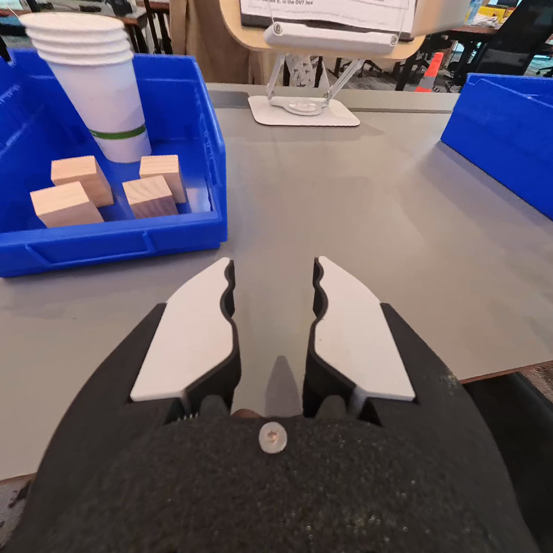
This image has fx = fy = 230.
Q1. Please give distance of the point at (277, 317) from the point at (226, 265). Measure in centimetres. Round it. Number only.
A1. 10

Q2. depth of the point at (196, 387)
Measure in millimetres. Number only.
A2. 63

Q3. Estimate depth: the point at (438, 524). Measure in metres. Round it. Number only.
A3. 0.04

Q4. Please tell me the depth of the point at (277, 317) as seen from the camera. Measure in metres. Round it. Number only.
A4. 0.20

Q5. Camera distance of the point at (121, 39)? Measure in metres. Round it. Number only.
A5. 0.25

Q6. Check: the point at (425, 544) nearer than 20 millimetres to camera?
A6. no

